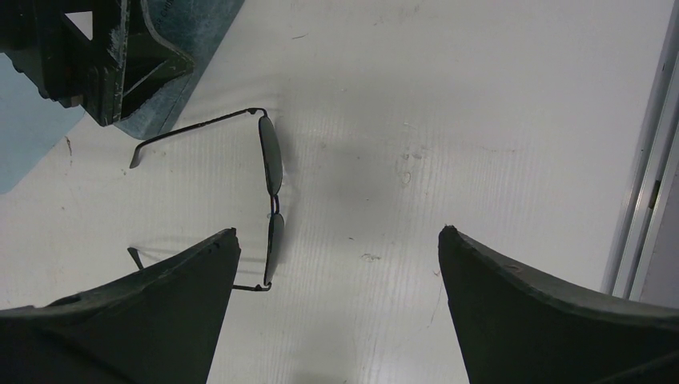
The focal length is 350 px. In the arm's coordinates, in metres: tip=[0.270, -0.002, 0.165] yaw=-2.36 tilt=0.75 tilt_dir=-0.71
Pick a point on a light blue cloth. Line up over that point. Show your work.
Light blue cloth: pixel (36, 122)
Going straight down, the gripper lands at: (352, 192)
Offset right in the picture ≈ -0.287 m
Offset up in the picture ≈ 0.063 m
Picture right, in the arm's axes = (cos(yaw), sin(yaw)) = (cos(-2.36), sin(-2.36)) = (-0.710, -0.704)
Picture up, in the arm's axes = (-sin(yaw), cos(yaw)) = (0.704, -0.710)
Move = offset right × picture right + offset up × picture up = -0.287 × (-0.710, -0.704) + 0.063 × (0.704, -0.710) = (0.248, 0.157) m
Goal = tip + move = (0.270, -0.002) + (0.248, 0.157) = (0.518, 0.155) m
Length of the move = √(0.248² + 0.157²) = 0.294 m
Lined up to begin with (within 0.02 m)? 0.294 ≥ 0.02, so no
